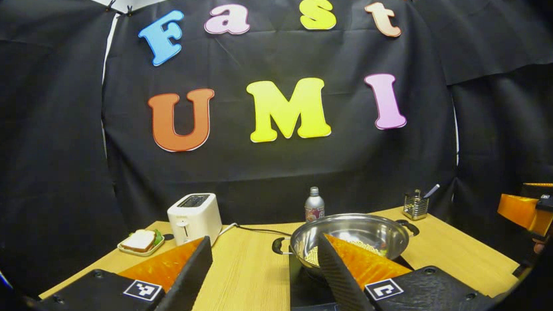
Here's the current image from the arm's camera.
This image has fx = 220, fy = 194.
Which is closer to the camera if you compare the surface at (168, 262) and the surface at (323, 124)?
The surface at (168, 262).
I need the actual distance from the surface at (294, 184) to the surface at (323, 124), not the on-screen one. I need it in cm.
Around 31.4 cm.
Need depth of the surface at (420, 205) from the camera. I need it in cm.
Around 56.9 cm.
whether the surface at (345, 39) is farther from the viewer than the surface at (104, 201)
True or false?
True.
Checking: how far is the surface at (269, 2) from my camera right now? I need it in cm.
Around 82.1 cm.
How much distance separates the camera from the surface at (294, 184)? I need it in cm.
Around 89.3 cm.
